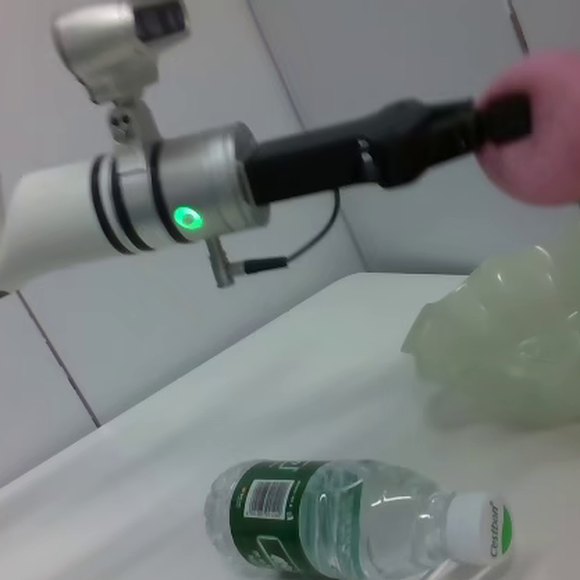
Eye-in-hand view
In camera coordinates, the white cap has a depth of 36.8 cm.
To fit around the white cap, the fingers should spread 2.9 cm.
The bottle has a depth from the camera of 40.3 cm.
